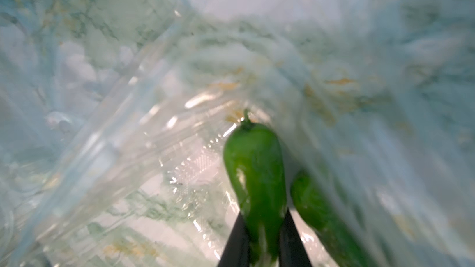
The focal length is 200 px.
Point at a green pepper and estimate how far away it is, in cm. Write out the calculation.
Position in the image: (259, 212)
Endpoints: (237, 199), (285, 189)
Size in the image = sqrt((285 - 237)^2 + (199 - 189)^2) = 49 px
Real size: about 1.9 cm
Depth = focal length * real size / size in the image = 200 * 1.9 / 49 = 7.8 cm
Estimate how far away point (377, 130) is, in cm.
7.6
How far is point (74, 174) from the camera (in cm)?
15.0
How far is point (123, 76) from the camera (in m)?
0.109
